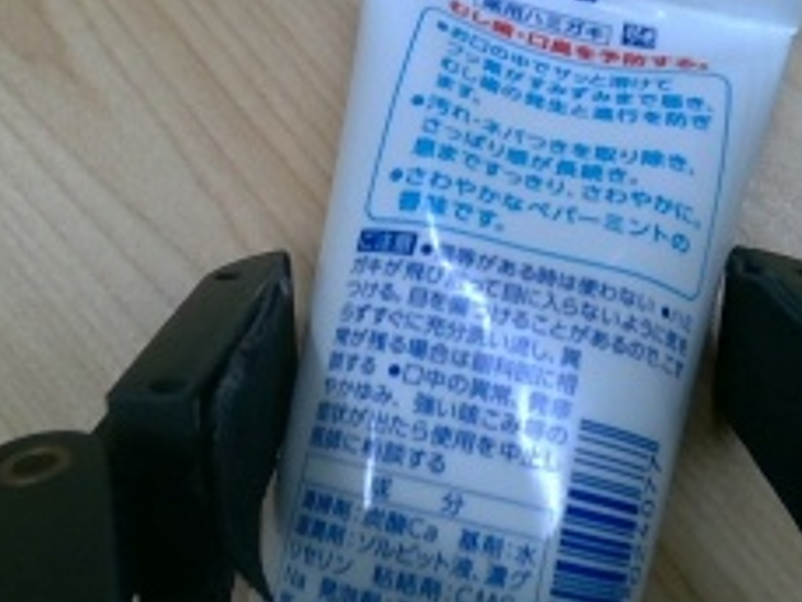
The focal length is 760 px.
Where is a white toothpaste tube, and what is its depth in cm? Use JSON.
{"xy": [569, 61], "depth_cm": 10.2}
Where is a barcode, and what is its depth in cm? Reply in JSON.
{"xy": [614, 456], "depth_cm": 7.9}
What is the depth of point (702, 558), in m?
0.104
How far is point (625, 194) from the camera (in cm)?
8.9
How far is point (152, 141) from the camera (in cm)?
11.1
